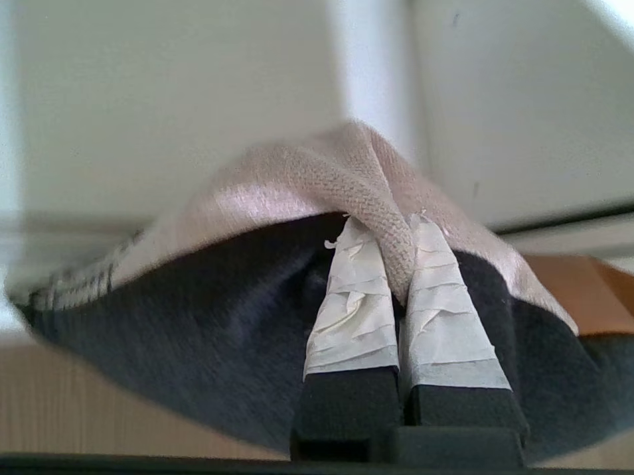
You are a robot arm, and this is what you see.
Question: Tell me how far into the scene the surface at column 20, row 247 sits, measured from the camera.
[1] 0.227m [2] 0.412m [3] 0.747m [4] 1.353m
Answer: 2

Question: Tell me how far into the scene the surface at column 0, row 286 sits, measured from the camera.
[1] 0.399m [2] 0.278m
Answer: 1

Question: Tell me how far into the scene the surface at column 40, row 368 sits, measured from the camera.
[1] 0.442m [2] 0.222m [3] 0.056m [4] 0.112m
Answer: 1

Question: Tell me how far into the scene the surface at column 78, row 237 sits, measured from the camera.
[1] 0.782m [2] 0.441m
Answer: 2

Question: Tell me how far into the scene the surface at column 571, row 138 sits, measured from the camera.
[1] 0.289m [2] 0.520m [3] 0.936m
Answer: 2

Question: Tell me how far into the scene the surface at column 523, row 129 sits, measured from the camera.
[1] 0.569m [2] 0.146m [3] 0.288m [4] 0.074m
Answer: 1

